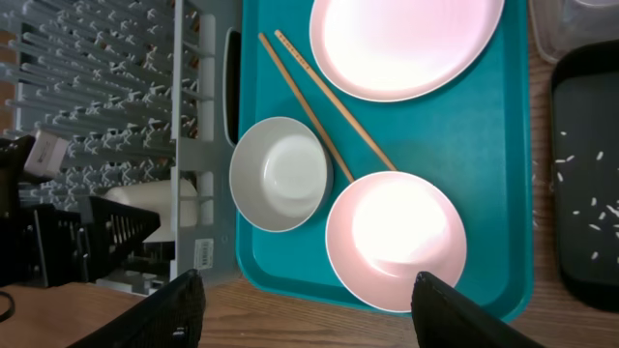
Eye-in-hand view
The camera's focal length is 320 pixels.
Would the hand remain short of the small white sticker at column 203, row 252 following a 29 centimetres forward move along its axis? no
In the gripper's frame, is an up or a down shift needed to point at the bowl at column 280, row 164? down
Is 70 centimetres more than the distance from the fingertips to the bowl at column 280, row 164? yes
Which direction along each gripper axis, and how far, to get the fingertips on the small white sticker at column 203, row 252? left by 11 centimetres, down by 15 centimetres, forward by 20 centimetres
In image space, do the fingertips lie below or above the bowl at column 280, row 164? below
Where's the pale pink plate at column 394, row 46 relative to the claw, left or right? right
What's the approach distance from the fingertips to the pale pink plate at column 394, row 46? 28 centimetres
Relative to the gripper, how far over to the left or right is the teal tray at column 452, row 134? right by 14 centimetres
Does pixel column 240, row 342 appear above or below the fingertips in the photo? below
